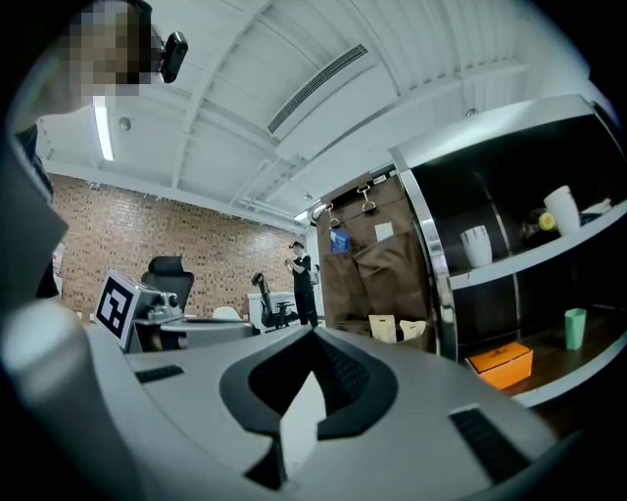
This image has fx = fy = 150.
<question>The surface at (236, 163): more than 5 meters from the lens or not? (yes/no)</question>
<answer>no</answer>
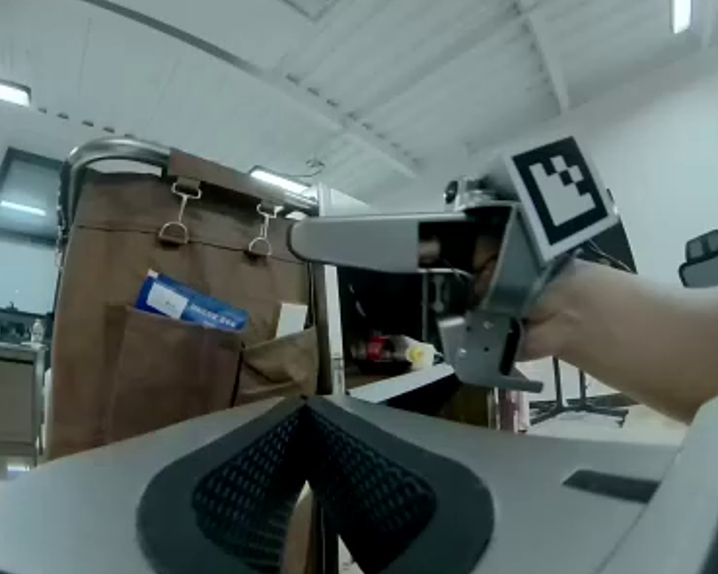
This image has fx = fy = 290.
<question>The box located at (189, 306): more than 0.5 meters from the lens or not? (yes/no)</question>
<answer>no</answer>
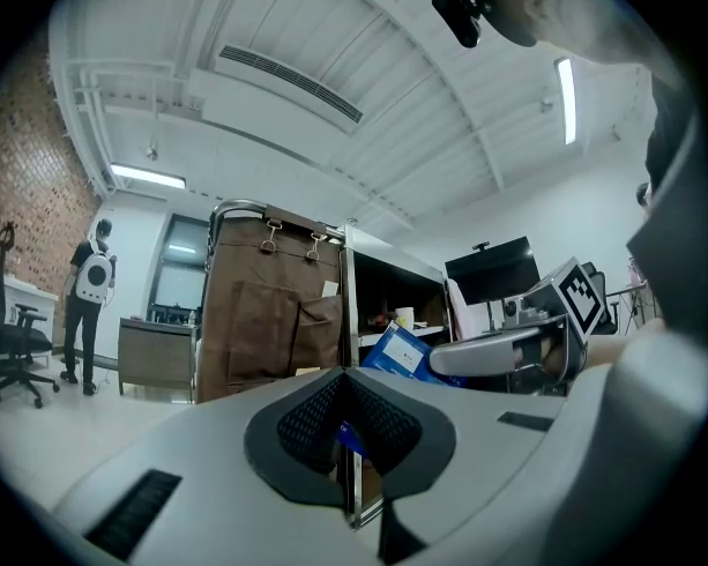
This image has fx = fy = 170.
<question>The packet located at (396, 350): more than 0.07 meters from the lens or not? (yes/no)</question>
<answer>yes</answer>
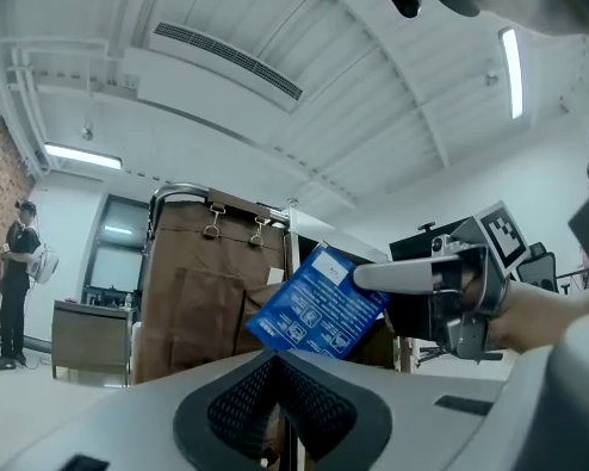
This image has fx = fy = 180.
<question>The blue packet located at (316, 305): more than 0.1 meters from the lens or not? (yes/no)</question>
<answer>yes</answer>
